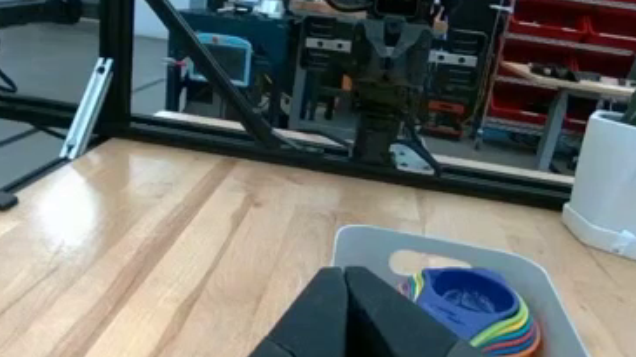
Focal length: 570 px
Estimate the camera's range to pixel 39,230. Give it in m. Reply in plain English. 0.48 meters, roughly.
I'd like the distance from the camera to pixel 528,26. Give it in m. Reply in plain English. The depth is 3.87 meters.
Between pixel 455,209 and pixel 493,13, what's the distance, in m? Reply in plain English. 3.70 meters or so.
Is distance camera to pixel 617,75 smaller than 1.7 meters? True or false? false
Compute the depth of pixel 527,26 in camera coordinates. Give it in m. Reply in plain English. Roughly 3.88 meters.
